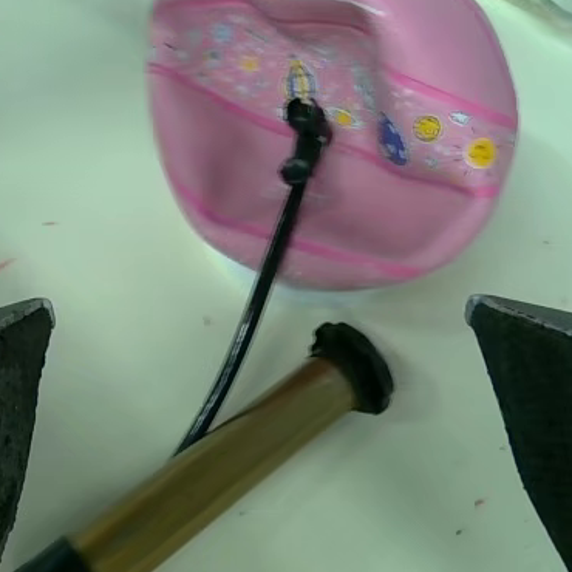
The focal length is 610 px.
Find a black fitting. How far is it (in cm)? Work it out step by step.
Pixel: (354, 356)
Endpoints: (322, 325), (387, 403)
Span in the image = √((387 - 322)² + (403 - 325)²) = 102 px
Actual span ≈ 4.6 cm
Depth = focal length · actual span / span in the image = 610 · 4.6 / 102 = 27.5 cm
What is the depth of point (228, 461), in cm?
24.8
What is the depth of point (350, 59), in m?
0.27
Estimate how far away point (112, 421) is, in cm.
28.6
